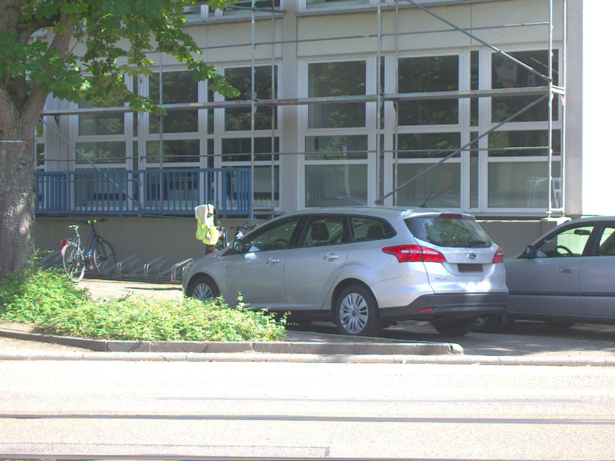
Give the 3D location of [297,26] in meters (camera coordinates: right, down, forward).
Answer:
(-0.19, -3.81, 24.75)

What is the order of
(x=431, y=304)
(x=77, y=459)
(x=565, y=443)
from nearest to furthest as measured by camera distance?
(x=77, y=459), (x=565, y=443), (x=431, y=304)

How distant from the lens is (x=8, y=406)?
30.8 feet

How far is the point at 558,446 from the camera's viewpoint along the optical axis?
794 cm

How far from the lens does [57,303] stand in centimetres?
1566

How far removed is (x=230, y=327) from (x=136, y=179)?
47.0 ft

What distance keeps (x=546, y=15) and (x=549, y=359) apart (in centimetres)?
1104

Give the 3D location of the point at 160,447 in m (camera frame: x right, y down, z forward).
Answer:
(-0.88, 1.29, 7.87)

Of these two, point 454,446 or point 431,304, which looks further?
point 431,304

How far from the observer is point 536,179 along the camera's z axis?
900 inches

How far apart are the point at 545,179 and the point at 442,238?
30.0 feet

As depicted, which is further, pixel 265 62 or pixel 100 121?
pixel 100 121

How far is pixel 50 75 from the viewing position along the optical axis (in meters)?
15.8

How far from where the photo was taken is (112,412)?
9.19 m

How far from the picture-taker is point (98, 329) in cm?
1352

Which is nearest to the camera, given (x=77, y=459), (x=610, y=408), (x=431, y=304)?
(x=77, y=459)

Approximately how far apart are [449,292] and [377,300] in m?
0.82

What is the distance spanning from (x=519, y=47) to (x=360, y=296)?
9.82 m

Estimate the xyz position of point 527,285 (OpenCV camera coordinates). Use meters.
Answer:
(2.58, 0.64, 15.48)

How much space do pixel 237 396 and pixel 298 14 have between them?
50.6ft

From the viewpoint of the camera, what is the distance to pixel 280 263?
15.2m

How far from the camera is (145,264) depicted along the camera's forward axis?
24426mm
